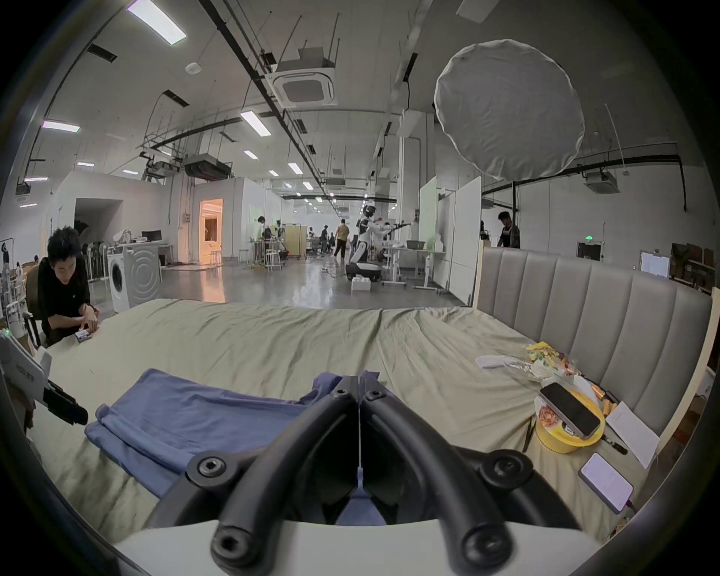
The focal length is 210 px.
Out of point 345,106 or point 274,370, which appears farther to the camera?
point 345,106

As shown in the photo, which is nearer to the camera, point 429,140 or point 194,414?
point 194,414

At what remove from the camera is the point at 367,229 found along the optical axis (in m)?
4.069

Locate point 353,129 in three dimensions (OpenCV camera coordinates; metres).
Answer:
(-0.213, -5.126, 5.668)

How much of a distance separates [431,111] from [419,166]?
1821mm

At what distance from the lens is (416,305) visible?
9.546 feet

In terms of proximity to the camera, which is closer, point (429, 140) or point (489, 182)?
point (429, 140)

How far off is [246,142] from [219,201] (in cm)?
222.5

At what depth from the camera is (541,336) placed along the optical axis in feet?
1.962

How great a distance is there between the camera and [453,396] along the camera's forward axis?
42.3 centimetres

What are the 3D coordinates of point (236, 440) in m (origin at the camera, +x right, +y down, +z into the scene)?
(-0.214, 0.262, 0.265)

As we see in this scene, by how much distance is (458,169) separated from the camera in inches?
242.36

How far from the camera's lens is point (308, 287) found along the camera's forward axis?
3.761m

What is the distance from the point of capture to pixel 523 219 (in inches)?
269.14

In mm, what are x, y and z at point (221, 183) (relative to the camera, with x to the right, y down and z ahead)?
(-4718, -3535, 5650)

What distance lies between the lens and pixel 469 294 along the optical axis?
2612 millimetres

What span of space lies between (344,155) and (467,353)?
8.071 metres

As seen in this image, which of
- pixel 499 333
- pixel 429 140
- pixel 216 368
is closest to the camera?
pixel 216 368

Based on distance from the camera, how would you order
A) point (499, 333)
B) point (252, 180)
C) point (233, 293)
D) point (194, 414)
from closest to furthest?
point (194, 414)
point (499, 333)
point (233, 293)
point (252, 180)

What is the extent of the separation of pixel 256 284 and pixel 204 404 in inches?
155.09

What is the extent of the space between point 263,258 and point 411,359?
258.64 inches

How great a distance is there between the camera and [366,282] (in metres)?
3.505

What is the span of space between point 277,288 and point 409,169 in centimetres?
484.6
